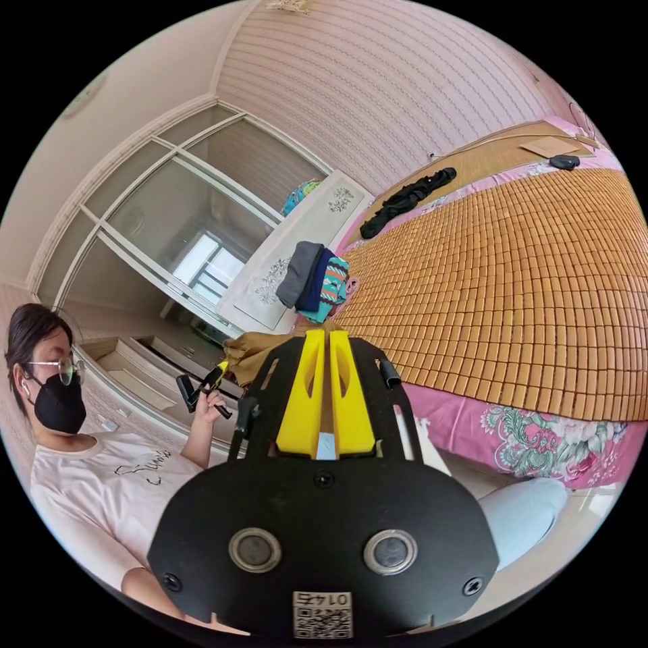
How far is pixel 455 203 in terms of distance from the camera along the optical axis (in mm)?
694

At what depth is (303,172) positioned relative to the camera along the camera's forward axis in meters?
2.067

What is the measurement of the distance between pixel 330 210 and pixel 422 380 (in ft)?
6.588

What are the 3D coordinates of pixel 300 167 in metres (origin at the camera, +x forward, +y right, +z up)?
(2.016, -0.304, 2.182)

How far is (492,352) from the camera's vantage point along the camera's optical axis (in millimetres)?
314

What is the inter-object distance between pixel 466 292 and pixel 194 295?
70.63 inches

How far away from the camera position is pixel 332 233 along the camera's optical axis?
1.844 m

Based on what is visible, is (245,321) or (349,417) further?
(245,321)

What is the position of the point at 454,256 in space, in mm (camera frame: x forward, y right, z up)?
(552, 472, 257)

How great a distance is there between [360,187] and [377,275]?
1.872 m

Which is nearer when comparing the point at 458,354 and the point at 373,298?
the point at 458,354

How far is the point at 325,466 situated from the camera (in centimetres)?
4.7

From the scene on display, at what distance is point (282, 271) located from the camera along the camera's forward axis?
5.199ft

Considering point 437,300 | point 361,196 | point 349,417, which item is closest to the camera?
point 349,417

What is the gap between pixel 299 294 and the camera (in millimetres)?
973

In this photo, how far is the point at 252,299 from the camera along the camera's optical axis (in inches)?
58.68

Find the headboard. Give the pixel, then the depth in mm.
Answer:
(312, 210), 1748 mm

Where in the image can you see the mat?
(514, 283)

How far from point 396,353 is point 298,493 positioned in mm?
558

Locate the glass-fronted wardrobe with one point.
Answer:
(182, 229)
